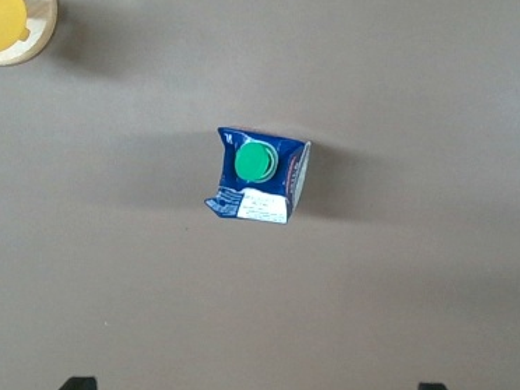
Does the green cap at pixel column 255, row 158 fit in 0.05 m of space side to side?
Yes.
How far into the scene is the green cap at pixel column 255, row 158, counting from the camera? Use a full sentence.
The green cap at pixel column 255, row 158 appears at a camera distance of 419 mm.
